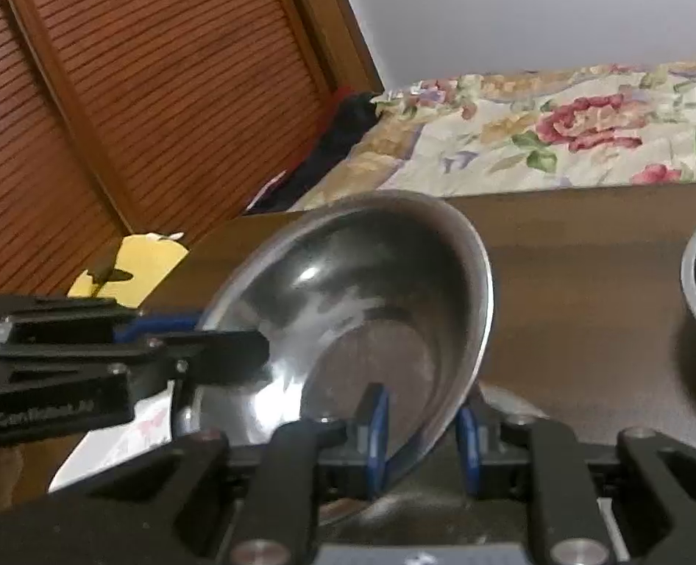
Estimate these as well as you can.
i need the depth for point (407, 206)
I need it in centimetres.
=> 17.5
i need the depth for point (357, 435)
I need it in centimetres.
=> 10.3
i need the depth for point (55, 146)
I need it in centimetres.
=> 91.6
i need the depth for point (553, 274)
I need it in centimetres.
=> 32.8
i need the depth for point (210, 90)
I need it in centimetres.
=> 115.4
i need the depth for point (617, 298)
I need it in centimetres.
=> 28.7
